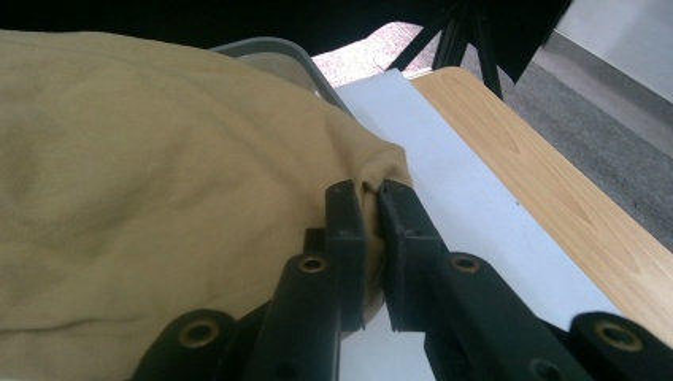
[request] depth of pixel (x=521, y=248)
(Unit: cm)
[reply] 27.3
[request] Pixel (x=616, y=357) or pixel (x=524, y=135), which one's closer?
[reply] pixel (x=616, y=357)
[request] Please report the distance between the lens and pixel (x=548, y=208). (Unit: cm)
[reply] 31.7
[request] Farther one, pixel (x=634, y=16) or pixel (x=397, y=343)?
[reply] pixel (x=634, y=16)
